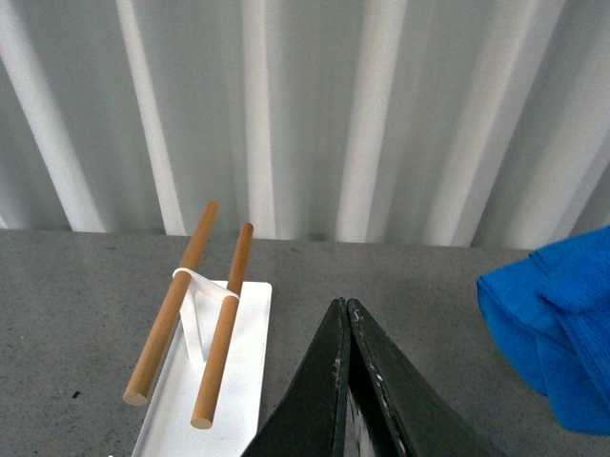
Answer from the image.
How far away from the viewer does the spot at (24, 336) sit (millimeters)? Digits only.
Answer:
446
How far away from the viewer does the spot at (387, 61) sit (millimeters)? Digits only.
Answer:
461
How far away from the viewer does the spot at (583, 359) sit (millimeters)? Digits only.
Answer:
252
How far away from the viewer does the spot at (99, 270) sit (millimeters)? Digits only.
Answer:
547
